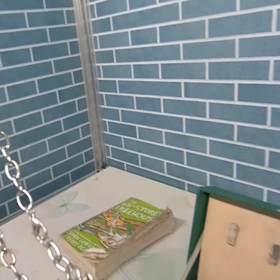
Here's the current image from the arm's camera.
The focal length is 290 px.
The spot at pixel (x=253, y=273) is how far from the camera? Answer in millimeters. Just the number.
314
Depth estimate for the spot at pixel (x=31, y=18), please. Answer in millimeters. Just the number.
709
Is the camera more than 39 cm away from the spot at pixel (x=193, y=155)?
Yep.
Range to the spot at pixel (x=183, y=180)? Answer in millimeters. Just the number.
789
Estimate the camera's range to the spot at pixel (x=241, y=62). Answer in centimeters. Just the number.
61
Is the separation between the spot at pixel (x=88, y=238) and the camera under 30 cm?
Nope.
